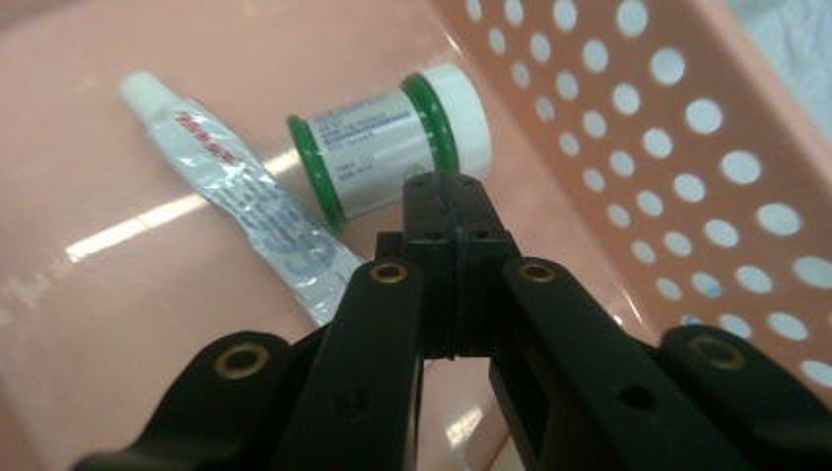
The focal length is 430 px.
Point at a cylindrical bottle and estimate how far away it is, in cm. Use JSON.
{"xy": [381, 144], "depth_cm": 12.4}
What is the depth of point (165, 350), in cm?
14.0
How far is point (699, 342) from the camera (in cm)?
6.2
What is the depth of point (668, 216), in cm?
12.8
